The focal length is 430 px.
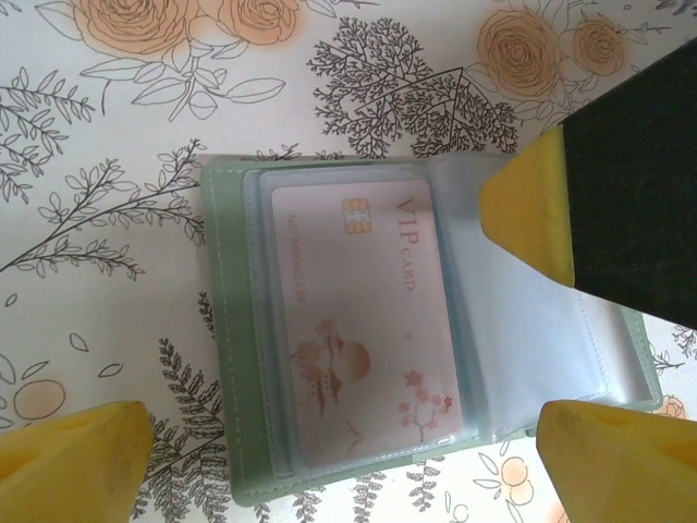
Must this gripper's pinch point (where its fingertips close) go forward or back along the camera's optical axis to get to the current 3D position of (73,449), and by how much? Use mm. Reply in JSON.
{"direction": "back", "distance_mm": 29}

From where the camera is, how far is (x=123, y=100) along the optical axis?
0.136 m

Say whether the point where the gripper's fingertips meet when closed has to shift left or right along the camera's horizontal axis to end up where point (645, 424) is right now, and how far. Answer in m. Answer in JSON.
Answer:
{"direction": "right", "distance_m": 0.052}

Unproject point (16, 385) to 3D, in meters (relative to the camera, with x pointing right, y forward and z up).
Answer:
(-0.096, 0.120, -0.035)

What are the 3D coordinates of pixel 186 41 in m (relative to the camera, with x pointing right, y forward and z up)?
(-0.056, 0.143, 0.075)

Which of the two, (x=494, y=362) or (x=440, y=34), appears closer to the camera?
(x=494, y=362)

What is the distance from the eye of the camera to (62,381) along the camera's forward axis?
122 mm

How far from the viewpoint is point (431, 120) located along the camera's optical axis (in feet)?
0.531

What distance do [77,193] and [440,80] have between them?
134mm

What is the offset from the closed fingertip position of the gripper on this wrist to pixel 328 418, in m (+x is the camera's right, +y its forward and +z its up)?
(-0.009, 0.036, -0.014)

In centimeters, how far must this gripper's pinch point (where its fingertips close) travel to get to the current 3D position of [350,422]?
4.1

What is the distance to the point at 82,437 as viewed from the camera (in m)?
0.068

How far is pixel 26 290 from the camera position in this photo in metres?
0.123

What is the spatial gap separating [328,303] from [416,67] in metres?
0.099

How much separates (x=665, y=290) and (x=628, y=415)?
25 mm

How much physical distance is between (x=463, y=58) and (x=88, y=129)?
139 mm

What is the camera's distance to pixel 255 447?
0.127 metres

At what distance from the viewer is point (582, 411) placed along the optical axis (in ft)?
0.281

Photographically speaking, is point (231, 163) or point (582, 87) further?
point (582, 87)

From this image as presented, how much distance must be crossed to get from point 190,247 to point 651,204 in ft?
0.402

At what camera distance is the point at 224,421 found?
0.127 m

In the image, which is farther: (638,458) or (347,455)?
(347,455)

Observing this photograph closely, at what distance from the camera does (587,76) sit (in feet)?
0.599

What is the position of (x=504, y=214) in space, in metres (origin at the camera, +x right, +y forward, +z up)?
(0.040, 0.110, 0.013)

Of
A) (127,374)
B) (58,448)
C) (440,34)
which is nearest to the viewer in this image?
(58,448)

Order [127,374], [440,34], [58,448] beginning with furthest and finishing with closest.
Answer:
1. [440,34]
2. [127,374]
3. [58,448]

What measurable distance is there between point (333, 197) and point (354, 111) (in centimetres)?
3.9
